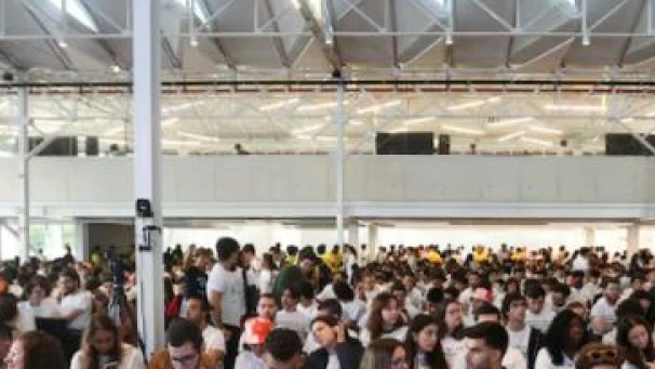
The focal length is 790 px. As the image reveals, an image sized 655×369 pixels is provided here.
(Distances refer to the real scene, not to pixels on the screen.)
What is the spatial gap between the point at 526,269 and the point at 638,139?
540 centimetres

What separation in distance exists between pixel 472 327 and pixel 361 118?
1950cm

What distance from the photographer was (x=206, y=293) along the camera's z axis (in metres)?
11.0

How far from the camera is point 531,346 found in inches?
299

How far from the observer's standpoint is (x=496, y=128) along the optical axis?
28267mm

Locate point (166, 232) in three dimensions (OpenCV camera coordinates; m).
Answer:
(-5.46, 1.69, 28.16)

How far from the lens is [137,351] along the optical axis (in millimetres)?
6545

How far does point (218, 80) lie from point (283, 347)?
53.6 feet

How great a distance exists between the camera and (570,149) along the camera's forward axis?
25.9m

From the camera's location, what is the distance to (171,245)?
2847 cm

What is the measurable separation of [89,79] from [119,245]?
28.5ft

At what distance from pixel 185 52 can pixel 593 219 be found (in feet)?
36.7

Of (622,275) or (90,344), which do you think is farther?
(622,275)

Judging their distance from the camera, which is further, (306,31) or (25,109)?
(25,109)

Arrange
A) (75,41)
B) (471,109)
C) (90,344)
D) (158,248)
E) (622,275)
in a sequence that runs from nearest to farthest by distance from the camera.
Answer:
(90,344) → (158,248) → (622,275) → (75,41) → (471,109)

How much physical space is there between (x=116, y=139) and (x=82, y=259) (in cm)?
487

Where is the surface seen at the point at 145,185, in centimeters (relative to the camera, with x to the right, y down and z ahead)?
(-181, 3, 832)

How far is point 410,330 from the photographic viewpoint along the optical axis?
20.2 ft

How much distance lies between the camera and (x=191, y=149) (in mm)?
30576

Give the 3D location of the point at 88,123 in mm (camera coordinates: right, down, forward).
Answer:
(-8334, -2048, 29541)

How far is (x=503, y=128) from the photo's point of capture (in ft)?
92.6

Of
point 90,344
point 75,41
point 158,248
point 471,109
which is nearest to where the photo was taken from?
point 90,344
